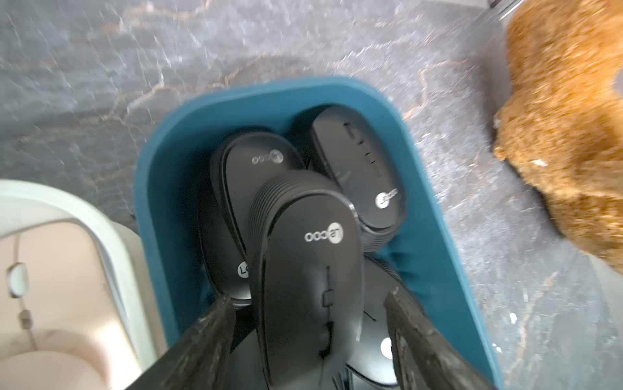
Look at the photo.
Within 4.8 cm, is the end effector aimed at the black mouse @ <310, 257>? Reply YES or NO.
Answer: YES
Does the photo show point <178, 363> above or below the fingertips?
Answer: below
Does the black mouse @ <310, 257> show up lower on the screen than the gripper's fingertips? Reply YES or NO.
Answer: NO
